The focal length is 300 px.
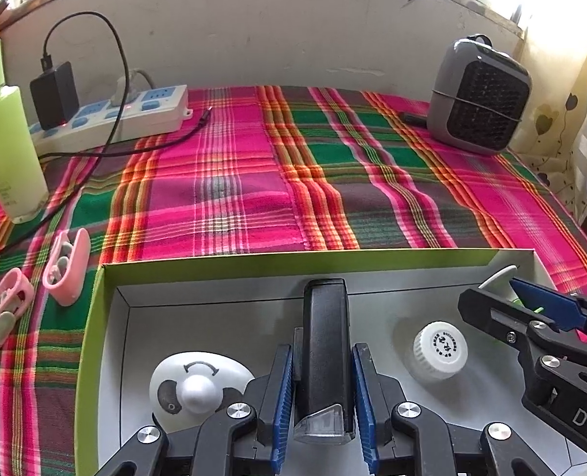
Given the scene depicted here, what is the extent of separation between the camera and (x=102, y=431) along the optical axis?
80mm

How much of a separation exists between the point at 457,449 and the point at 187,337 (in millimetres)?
119

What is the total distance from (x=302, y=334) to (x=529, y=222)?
0.263 meters

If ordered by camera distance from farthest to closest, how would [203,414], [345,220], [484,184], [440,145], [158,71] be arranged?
[158,71]
[440,145]
[484,184]
[345,220]
[203,414]

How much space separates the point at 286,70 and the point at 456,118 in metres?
0.272

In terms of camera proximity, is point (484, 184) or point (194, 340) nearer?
point (194, 340)

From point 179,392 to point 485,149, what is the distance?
377 millimetres

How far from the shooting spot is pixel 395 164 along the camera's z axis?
25.6cm

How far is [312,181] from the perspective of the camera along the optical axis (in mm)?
216

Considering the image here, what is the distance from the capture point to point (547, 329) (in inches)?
3.14

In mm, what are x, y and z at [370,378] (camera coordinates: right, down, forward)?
(25, 46, 88)

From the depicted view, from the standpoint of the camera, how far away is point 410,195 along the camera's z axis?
216 mm

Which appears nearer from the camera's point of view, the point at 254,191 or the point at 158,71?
the point at 254,191

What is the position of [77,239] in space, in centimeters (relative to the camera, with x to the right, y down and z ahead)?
(-12.8, -0.4, 14.4)

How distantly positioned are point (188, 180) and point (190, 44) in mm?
298

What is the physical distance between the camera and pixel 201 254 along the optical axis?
0.163m

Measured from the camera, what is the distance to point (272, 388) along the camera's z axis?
0.276 feet

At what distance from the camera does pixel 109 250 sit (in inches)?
6.32

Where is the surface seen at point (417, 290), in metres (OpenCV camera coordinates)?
(0.070, 0.029, 0.157)

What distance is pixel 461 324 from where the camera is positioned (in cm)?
14.5

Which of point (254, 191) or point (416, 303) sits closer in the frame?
point (416, 303)

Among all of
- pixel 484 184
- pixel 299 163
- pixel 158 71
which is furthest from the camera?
pixel 158 71

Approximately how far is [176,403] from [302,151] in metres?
0.215
